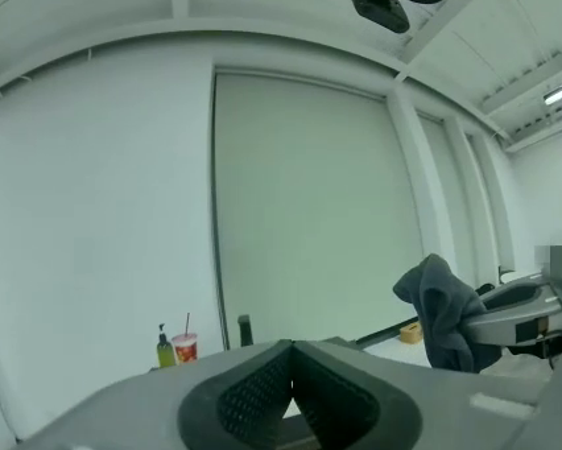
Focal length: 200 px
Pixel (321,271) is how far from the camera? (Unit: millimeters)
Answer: 1113
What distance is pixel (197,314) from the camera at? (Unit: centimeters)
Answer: 72.7
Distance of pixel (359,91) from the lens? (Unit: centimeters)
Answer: 144.6
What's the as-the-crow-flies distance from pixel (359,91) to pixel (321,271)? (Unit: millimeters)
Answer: 1482
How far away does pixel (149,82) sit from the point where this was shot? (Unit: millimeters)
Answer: 915
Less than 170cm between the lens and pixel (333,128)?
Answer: yes
